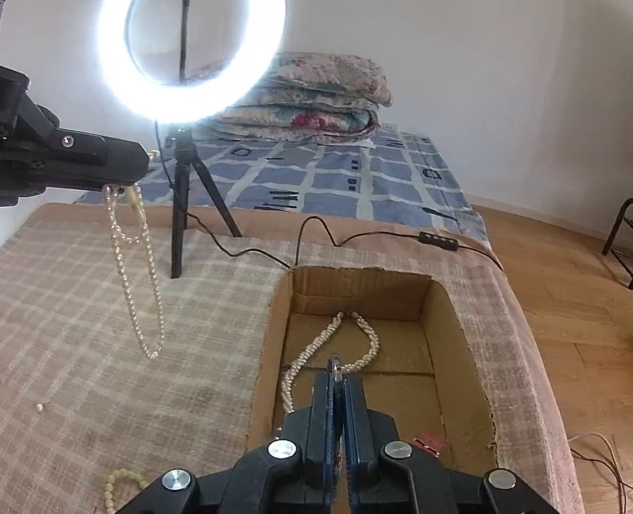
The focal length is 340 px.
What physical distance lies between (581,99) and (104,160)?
191.4 cm

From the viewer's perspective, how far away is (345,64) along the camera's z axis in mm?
961

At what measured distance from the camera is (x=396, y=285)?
36.1 centimetres

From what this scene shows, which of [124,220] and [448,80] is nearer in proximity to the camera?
[124,220]

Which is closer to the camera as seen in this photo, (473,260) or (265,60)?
(265,60)

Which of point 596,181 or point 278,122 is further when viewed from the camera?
point 596,181

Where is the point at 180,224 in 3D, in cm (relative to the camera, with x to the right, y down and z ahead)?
(-18.8, -4.9, 44.3)

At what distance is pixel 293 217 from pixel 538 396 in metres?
0.465

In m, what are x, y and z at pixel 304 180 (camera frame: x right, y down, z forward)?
(-0.029, -0.187, 0.816)

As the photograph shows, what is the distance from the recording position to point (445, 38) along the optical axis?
122.2 centimetres

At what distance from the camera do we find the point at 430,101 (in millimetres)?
1404

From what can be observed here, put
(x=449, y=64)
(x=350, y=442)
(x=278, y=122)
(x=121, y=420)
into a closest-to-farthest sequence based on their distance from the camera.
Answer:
1. (x=350, y=442)
2. (x=121, y=420)
3. (x=278, y=122)
4. (x=449, y=64)

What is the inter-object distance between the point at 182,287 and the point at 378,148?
3.077ft

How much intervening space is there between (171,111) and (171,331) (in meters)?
0.273

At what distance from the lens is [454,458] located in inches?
8.96

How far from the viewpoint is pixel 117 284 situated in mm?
415

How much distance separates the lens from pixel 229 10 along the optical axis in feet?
4.110

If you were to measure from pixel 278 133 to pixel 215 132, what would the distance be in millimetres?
231

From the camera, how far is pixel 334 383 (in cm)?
10.9

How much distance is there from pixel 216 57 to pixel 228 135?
0.561 metres

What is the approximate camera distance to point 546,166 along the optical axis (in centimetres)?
141.8

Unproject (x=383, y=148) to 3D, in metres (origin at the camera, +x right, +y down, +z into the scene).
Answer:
(0.236, -0.395, 1.162)

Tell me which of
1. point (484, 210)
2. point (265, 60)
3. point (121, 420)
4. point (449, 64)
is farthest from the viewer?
point (484, 210)
